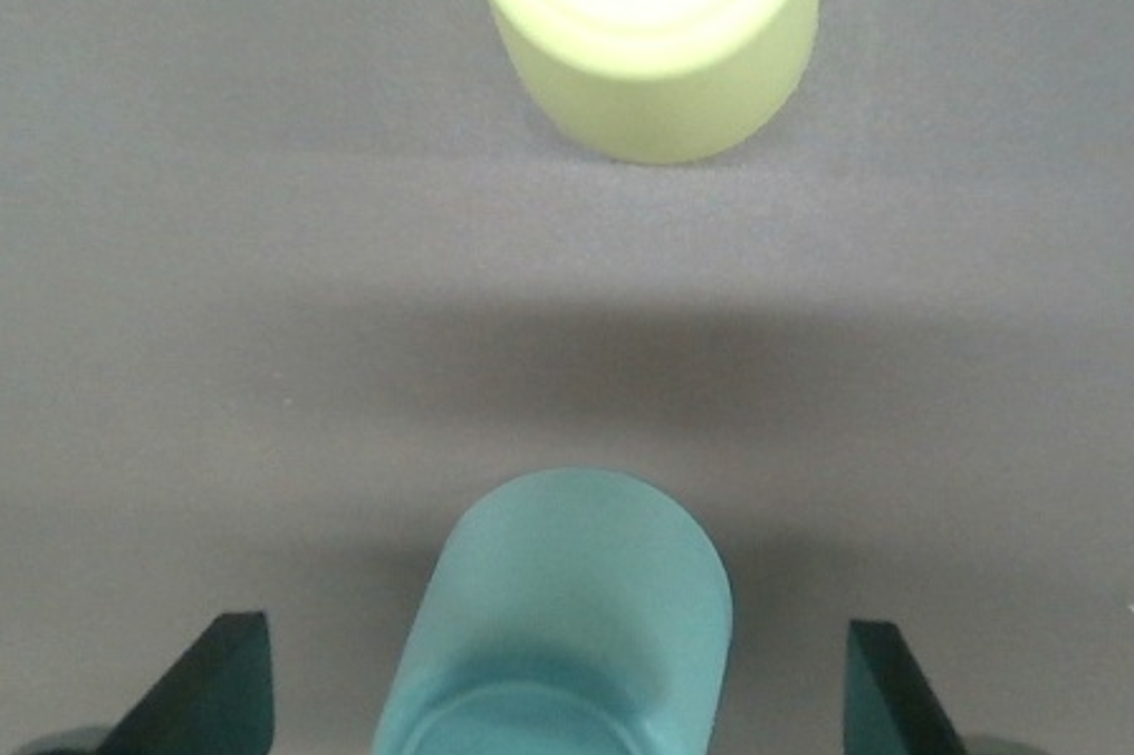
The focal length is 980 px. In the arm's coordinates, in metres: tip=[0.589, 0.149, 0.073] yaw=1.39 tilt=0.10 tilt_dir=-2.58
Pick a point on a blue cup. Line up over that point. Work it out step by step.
Blue cup: at (551, 708)
Where the gripper would land: (568, 644)
Offset right in the picture ≈ -0.002 m
Offset up in the picture ≈ -0.007 m
Picture right, in the arm's axes = (cos(yaw), sin(yaw)) = (cos(1.39), sin(1.39)) = (0.180, 0.984)
Picture up, in the arm's axes = (-sin(yaw), cos(yaw)) = (-0.984, 0.180)
Move = offset right · picture right + offset up · picture up = -0.002 · (0.180, 0.984) + (-0.007) · (-0.984, 0.180) = (0.007, -0.003) m
Goal = tip + move = (0.589, 0.149) + (0.007, -0.003) = (0.596, 0.146) m
Length of the move = √(0.007² + (-0.003)²) = 0.008 m
Already lined up (within 0.02 m)? 0.008 < 0.02, so yes
